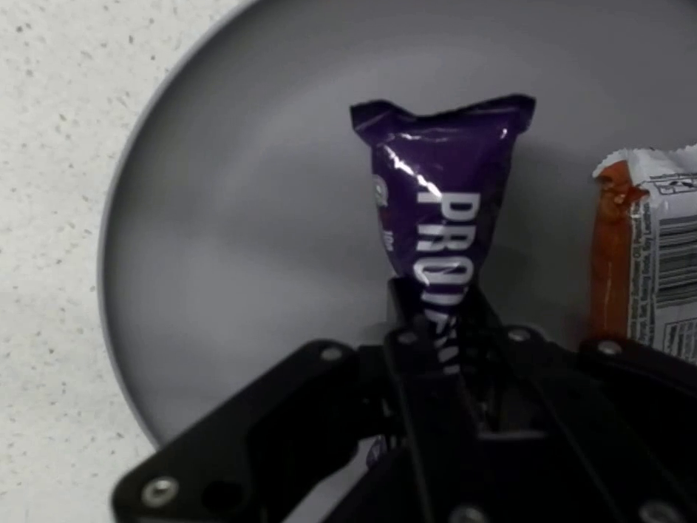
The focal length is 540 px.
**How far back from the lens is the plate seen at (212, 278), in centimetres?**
It's roughly 21.7 centimetres from the lens.

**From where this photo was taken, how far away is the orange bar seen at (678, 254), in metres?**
I'd say 0.195 metres.

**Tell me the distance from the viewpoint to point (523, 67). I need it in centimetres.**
It's roughly 19.2 centimetres from the lens.

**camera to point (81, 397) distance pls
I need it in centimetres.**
Estimated at 23.9 centimetres.

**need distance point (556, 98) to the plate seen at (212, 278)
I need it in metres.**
The distance is about 0.146 metres.

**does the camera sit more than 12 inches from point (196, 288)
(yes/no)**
no

